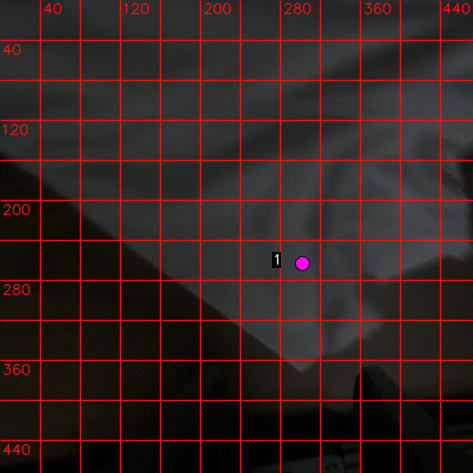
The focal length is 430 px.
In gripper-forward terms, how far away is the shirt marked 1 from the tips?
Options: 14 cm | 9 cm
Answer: 14 cm
